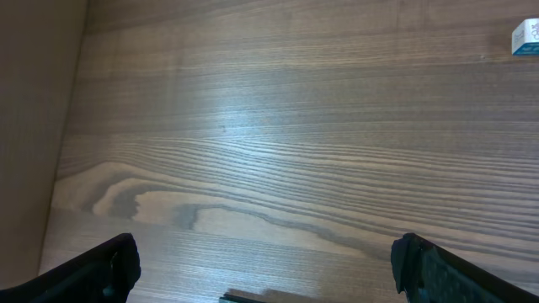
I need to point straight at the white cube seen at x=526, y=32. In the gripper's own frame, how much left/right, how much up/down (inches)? 11.9 inches to the right / 2.3 inches up
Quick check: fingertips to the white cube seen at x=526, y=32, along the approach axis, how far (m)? ~0.280 meters
